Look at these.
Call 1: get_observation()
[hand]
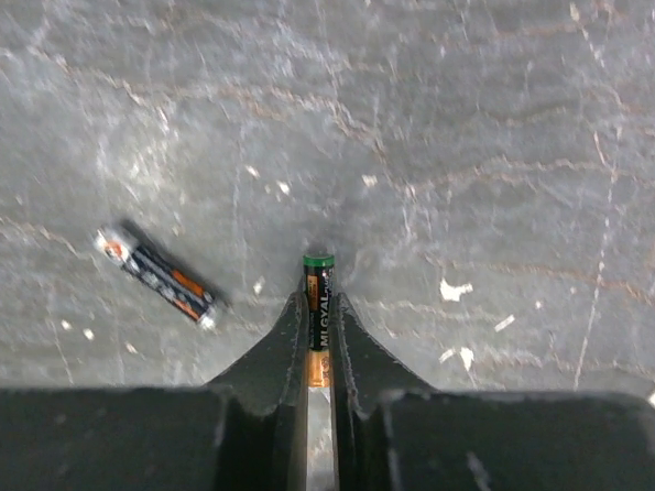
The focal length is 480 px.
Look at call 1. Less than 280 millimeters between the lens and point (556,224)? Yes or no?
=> Yes
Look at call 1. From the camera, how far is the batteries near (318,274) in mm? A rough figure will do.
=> Around 143 millimeters
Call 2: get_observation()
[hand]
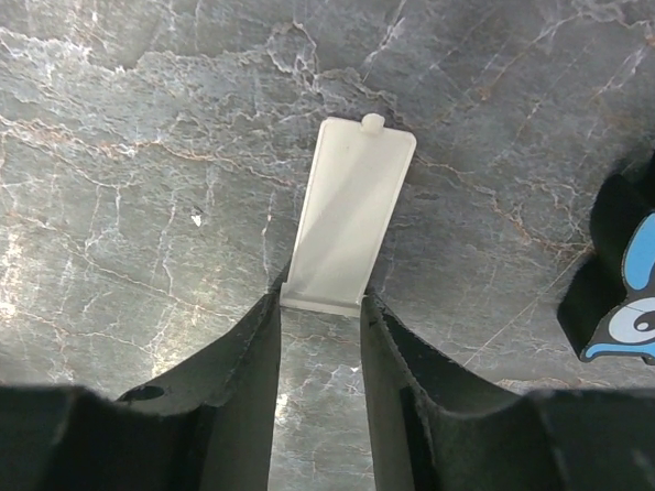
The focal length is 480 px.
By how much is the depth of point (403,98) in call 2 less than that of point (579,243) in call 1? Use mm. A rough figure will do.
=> 46 millimeters
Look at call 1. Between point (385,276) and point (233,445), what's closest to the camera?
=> Point (233,445)
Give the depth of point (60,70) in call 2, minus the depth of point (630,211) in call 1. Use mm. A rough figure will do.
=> -48 millimeters
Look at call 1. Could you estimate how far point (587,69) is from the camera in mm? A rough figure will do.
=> Around 145 millimeters
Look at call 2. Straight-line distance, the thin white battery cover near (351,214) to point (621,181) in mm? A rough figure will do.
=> Around 70 millimeters
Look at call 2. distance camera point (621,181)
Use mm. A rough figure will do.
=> Around 121 millimeters
